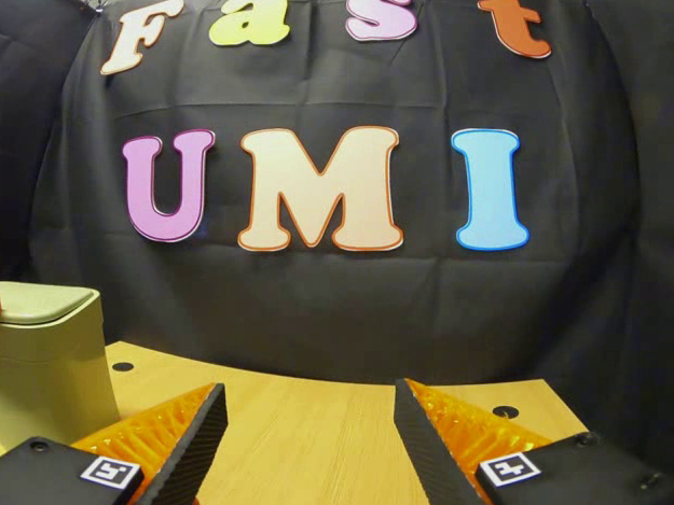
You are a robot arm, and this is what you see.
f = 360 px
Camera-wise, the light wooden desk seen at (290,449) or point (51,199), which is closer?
The closer one is the light wooden desk seen at (290,449).
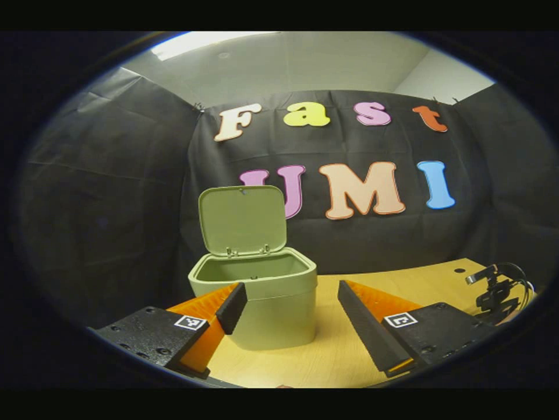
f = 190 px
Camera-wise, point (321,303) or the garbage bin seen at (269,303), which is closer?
The closer one is the garbage bin seen at (269,303).
